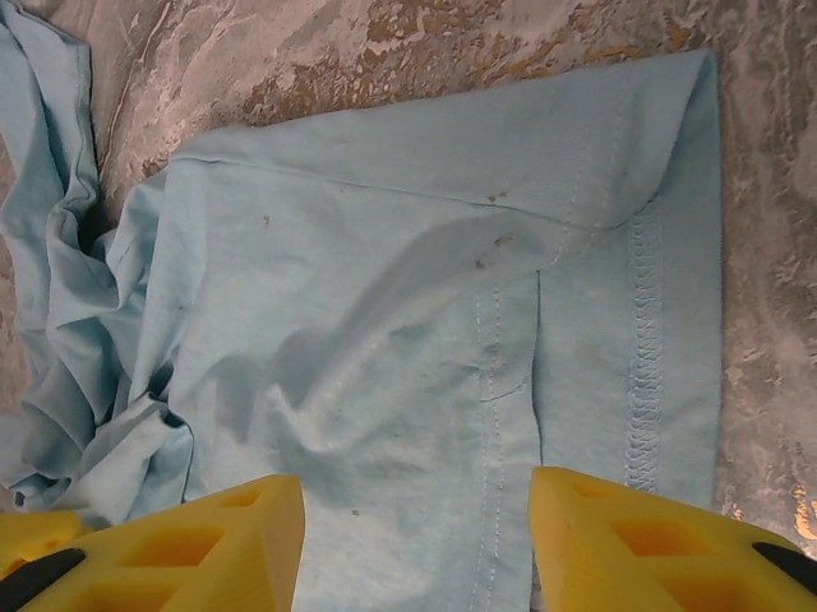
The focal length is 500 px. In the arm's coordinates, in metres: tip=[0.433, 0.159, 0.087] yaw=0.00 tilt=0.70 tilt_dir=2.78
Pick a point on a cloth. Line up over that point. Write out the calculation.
Cloth: pixel (401, 305)
Where the gripper would land: (556, 388)
Gap right in the image ≈ -0.043 m
Gap up in the image ≈ 0.023 m
Image right, in the arm's axes = (cos(yaw), sin(yaw)) = (cos(0.00), sin(0.00)) = (1.000, 0.000)
Image up, in the arm's axes = (-sin(yaw), cos(yaw)) = (0.000, 1.000)
Move = gap right × image right + gap up × image up = -0.043 × (1.000, 0.000) + 0.023 × (0.000, 1.000) = (-0.043, 0.023) m
Goal = tip + move = (0.433, 0.159) + (-0.043, 0.023) = (0.390, 0.182) m
Distance to move = √((-0.043)² + 0.023²) = 0.049 m
Lined up to begin with (within 0.02 m)? 0.049 ≥ 0.02, so no
